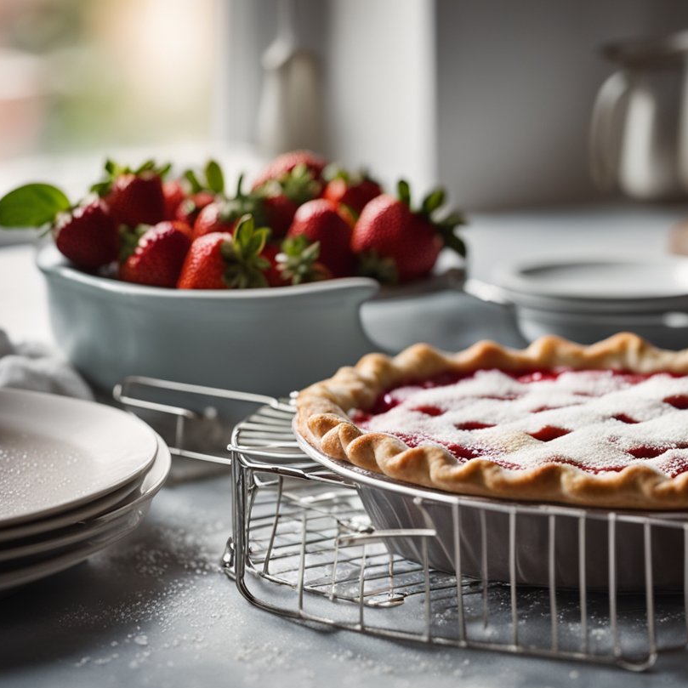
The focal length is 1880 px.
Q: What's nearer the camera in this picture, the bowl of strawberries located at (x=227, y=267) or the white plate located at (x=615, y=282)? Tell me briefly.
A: the bowl of strawberries
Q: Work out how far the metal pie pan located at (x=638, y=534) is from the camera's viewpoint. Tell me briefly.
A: 673 mm from the camera.
